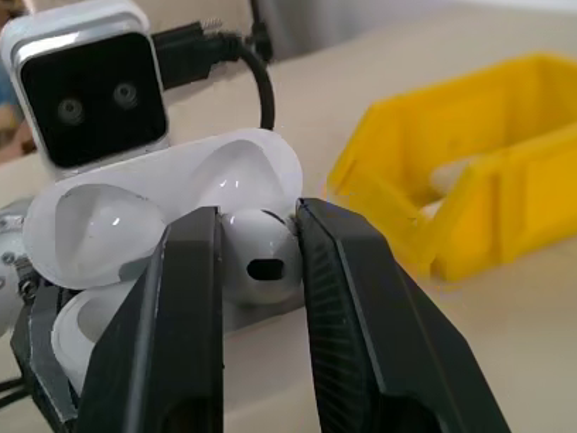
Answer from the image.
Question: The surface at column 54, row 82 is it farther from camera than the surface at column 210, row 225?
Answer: Yep

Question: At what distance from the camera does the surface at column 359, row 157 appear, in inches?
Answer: 16.2

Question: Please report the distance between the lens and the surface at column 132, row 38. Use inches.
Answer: 6.5

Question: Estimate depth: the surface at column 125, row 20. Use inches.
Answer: 6.6

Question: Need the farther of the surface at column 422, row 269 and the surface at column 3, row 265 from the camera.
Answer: surface at column 422, row 269

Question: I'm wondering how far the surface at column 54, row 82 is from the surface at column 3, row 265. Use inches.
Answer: 4.4

